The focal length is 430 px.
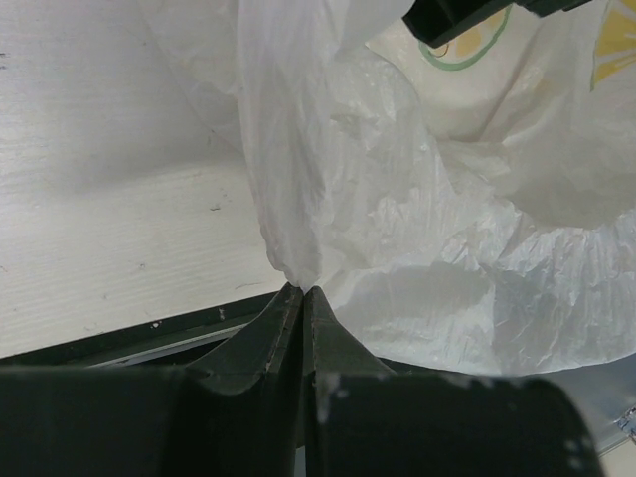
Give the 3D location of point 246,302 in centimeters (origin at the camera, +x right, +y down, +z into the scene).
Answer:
(-4.4, 3.9, 26.4)

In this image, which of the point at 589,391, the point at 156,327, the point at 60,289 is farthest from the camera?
the point at 589,391

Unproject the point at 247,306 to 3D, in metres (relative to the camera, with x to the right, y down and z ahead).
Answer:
(-0.043, 0.042, 0.265)

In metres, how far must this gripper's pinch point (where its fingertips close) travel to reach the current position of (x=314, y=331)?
0.052

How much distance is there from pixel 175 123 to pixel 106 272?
0.273 ft

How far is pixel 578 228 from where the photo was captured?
0.256 meters

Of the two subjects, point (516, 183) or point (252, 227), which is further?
point (516, 183)

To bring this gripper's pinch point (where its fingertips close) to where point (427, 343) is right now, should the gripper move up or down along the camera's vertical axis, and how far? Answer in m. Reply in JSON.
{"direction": "down", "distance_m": 0.036}

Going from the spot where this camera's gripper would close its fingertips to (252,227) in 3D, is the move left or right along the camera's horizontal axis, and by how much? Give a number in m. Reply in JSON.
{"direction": "left", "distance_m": 0.031}

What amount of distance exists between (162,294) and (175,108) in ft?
0.332

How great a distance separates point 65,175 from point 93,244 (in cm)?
3.7

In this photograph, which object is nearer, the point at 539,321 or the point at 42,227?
the point at 42,227

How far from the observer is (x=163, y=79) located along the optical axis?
7.17 inches

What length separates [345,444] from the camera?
2.9 centimetres

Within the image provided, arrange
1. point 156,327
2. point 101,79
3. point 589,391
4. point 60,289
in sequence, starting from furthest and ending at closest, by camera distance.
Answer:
point 589,391, point 156,327, point 60,289, point 101,79

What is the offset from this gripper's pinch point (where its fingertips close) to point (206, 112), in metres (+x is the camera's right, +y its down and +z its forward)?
(-0.046, -0.076, 0.047)

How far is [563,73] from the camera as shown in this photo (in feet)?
0.838

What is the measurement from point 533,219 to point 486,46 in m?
0.103

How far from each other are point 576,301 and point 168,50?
0.256 m

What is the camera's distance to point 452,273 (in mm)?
231

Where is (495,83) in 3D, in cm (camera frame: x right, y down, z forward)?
(10.4, -9.0, 25.1)

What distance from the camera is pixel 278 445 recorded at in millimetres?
83

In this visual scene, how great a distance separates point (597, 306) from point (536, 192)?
78 millimetres

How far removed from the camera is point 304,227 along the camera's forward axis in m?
0.139

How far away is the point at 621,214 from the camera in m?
0.255

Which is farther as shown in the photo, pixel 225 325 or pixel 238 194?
pixel 225 325

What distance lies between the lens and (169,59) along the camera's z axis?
179mm
